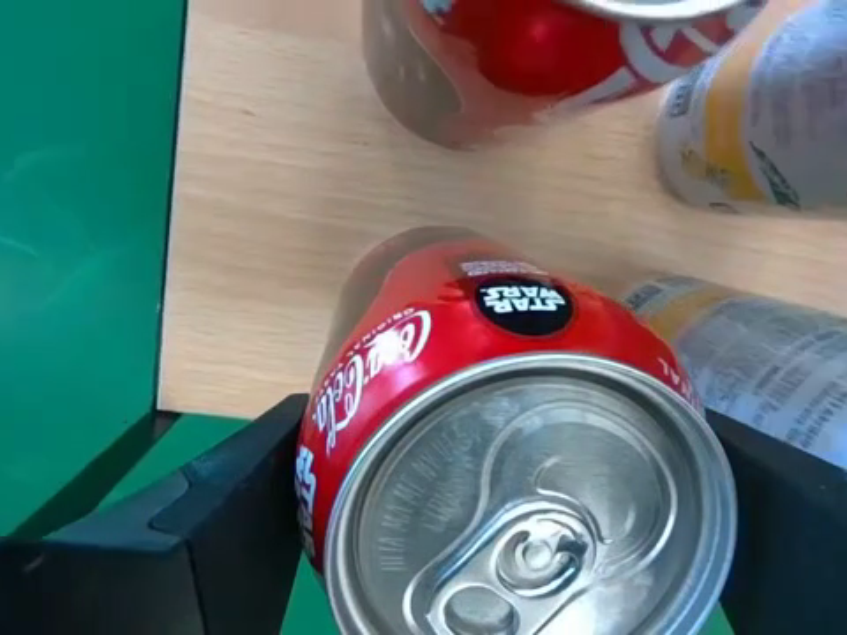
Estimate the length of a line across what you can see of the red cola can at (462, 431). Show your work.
True span ≈ 5.5 cm
Opposite edges: (300, 431), (712, 431)
Span in the image = 712 - 300 = 412 px
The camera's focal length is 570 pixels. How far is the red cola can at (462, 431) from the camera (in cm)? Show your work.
Depth = focal length * true span / span in the image = 570 * 5.5 / 412 = 7.6 cm
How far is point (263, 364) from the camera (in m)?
0.19
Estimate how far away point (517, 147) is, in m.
0.19
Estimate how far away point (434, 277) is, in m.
0.09
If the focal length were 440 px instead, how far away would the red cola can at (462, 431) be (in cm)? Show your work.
Depth = focal length * true span / span in the image = 440 * 5.5 / 412 = 5.9 cm
